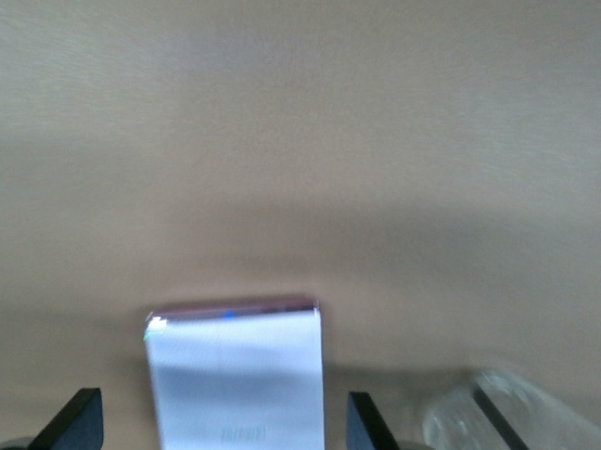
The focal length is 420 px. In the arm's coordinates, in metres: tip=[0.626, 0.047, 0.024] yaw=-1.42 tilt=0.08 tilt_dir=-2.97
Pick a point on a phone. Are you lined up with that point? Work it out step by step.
Phone: pixel (238, 376)
Spot straight below the gripper: (231, 377)
Gap right in the image ≈ 0.003 m
Gap up in the image ≈ 0.001 m
Image right, in the arm's axes = (cos(yaw), sin(yaw)) = (cos(-1.42), sin(-1.42)) = (0.150, -0.989)
Image up, in the arm's axes = (-sin(yaw), cos(yaw)) = (0.989, 0.150)
Move = gap right · image right + gap up · image up = 0.003 · (0.150, -0.989) + 0.001 · (0.989, 0.150) = (0.001, -0.003) m
Goal = tip + move = (0.626, 0.047) + (0.001, -0.003) = (0.627, 0.044) m
Length of the move = √(0.001² + (-0.003)²) = 0.003 m
Lined up (within 0.02 m)? 0.003 < 0.02, so yes
